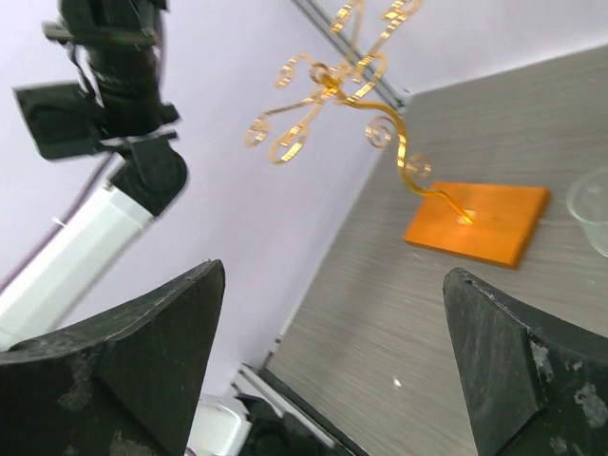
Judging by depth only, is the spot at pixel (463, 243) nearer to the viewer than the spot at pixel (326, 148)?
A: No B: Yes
B
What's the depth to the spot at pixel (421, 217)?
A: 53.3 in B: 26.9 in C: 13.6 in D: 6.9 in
B
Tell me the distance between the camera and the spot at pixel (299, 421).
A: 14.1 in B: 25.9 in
B
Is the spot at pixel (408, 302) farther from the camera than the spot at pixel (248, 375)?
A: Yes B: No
B
